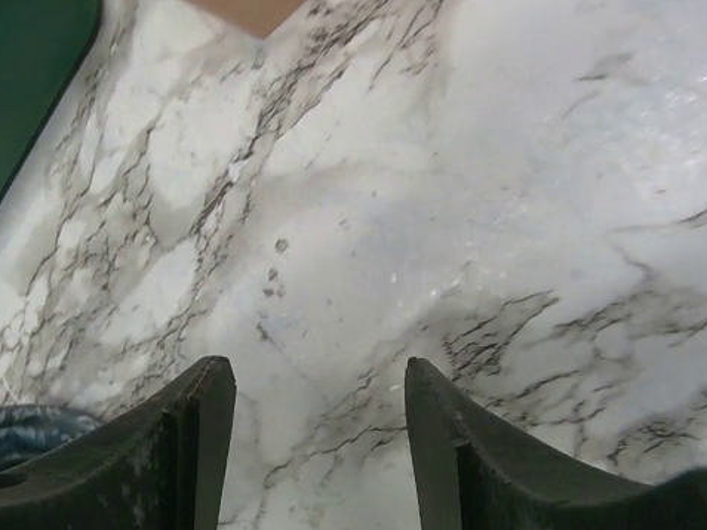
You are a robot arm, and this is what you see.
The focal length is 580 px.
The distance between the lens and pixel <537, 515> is 2 inches.
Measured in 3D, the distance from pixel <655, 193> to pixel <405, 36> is 4 inches.
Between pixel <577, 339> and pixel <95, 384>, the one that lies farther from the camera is pixel <95, 384>.
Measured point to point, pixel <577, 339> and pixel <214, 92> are 7 inches apart.
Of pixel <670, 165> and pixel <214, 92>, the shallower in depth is pixel <670, 165>.
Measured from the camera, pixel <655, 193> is 7 inches away.
